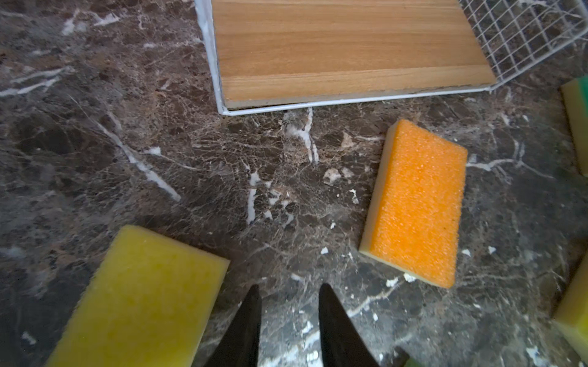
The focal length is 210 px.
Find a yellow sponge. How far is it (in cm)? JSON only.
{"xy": [139, 317], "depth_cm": 11.8}
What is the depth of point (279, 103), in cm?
18.1
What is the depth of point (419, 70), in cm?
21.1
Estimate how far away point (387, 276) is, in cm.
16.9
